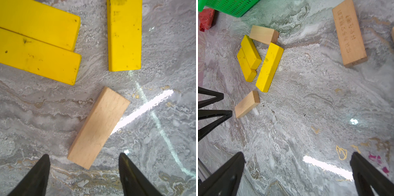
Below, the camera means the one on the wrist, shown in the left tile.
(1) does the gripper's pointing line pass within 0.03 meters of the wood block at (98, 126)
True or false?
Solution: true
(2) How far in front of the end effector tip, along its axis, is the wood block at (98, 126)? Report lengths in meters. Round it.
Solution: 0.03 meters
